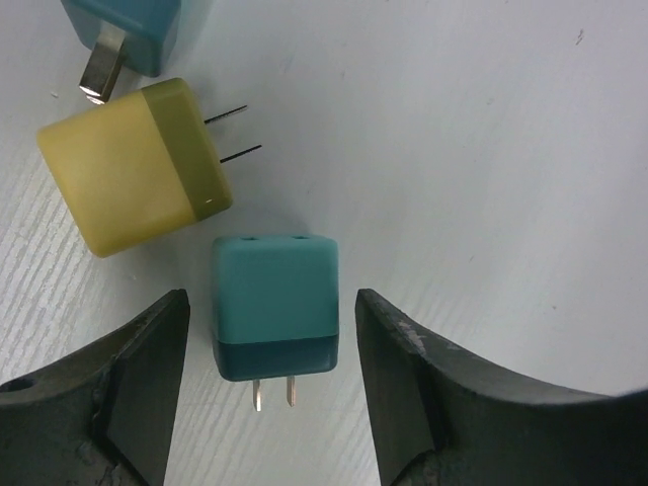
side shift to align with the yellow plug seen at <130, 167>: Left: 4 cm
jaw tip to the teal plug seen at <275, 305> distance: 1 cm
